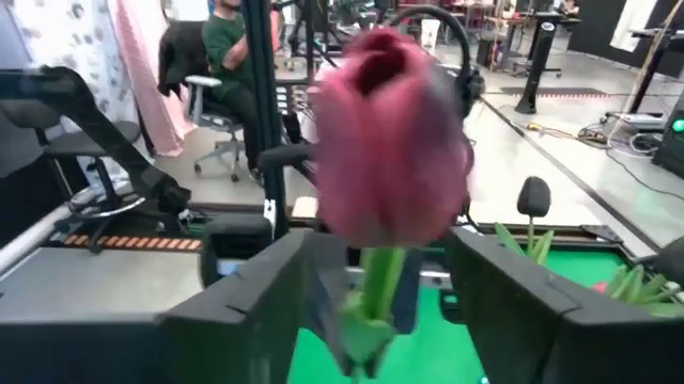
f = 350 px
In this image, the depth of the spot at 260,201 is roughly 250cm.
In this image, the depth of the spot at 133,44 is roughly 262cm.
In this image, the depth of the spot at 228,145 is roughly 300cm.
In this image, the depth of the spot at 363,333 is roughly 14cm.
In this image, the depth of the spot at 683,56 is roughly 331cm.
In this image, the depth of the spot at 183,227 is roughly 78cm.
